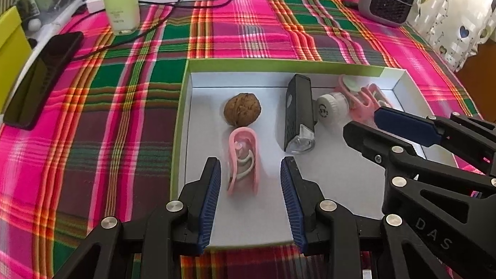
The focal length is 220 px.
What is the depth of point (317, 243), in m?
0.064
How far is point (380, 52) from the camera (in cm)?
28.8
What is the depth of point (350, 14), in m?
0.370
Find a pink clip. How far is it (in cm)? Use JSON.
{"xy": [243, 147], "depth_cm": 15.9}
